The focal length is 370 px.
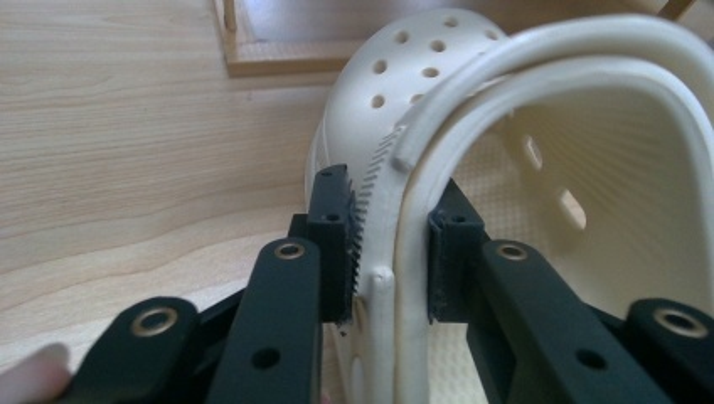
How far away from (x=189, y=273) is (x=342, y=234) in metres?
0.098

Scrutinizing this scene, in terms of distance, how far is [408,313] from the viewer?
8.4 cm

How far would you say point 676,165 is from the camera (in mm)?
100

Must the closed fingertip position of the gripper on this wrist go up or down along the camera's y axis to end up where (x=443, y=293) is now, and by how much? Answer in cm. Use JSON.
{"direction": "down", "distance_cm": 2.5}

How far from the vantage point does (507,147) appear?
0.182 meters

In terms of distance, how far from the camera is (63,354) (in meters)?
0.123

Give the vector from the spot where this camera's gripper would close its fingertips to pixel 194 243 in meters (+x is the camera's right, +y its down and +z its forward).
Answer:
(-0.075, 0.022, 0.050)

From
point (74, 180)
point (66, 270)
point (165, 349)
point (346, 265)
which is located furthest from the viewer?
point (74, 180)

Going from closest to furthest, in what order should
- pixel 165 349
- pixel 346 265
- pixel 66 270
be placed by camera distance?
pixel 165 349 → pixel 346 265 → pixel 66 270

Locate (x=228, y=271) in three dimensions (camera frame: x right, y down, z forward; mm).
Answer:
(-54, 29, 154)

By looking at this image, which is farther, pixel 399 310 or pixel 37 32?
pixel 37 32

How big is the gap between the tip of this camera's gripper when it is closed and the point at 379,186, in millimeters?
22

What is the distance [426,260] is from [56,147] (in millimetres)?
187

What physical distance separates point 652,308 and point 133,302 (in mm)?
159

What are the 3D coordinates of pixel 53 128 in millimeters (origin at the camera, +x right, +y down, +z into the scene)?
(-150, -36, 179)

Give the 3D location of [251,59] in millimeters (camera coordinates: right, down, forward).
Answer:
(-65, -87, 223)

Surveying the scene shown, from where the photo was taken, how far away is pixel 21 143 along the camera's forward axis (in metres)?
0.171

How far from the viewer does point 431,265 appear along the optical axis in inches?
3.30

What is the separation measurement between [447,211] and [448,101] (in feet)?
0.083

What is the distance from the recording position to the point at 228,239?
0.531 ft

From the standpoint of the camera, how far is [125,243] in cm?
15.2

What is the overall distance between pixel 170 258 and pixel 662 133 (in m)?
0.175

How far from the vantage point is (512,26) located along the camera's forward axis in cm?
32.3

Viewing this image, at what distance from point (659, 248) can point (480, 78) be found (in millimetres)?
86

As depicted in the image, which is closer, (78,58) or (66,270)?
(66,270)

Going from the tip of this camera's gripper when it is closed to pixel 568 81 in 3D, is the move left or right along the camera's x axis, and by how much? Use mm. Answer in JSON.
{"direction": "right", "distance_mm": 46}

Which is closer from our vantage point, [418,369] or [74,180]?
[418,369]
